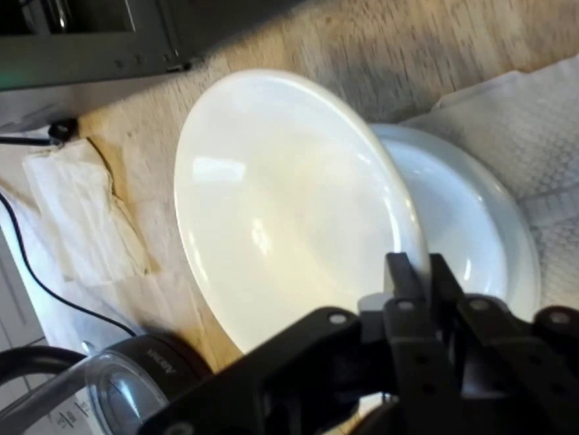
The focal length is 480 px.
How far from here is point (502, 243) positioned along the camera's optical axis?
0.737ft

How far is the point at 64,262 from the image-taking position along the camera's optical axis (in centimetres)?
58.4

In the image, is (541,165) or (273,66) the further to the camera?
(273,66)

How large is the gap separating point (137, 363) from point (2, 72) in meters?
0.27

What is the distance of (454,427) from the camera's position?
0.07 meters

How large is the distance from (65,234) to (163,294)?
155 millimetres

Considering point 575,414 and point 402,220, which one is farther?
point 402,220

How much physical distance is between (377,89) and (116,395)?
39.6 cm

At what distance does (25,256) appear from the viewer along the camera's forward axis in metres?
0.64

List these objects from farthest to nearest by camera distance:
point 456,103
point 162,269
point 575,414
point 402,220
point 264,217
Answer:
point 162,269
point 456,103
point 264,217
point 402,220
point 575,414

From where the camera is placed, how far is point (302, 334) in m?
0.11

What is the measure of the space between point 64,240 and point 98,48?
323 mm

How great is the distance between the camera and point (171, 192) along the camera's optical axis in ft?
1.41

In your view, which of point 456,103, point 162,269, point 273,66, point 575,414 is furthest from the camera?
point 162,269

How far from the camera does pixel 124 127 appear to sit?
1.457 feet

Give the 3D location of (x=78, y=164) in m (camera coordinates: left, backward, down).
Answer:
(0.203, -0.487, -0.051)

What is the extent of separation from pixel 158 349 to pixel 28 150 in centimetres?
27.3

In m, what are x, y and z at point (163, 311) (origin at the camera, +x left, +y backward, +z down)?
(0.125, -0.493, 0.094)

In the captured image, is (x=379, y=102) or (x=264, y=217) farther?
(x=379, y=102)

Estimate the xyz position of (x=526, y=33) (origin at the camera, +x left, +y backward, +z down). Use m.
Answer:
(-0.114, -0.224, -0.088)

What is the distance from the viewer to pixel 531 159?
234 mm

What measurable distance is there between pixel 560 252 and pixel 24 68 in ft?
0.98

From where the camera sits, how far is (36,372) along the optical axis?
0.50m
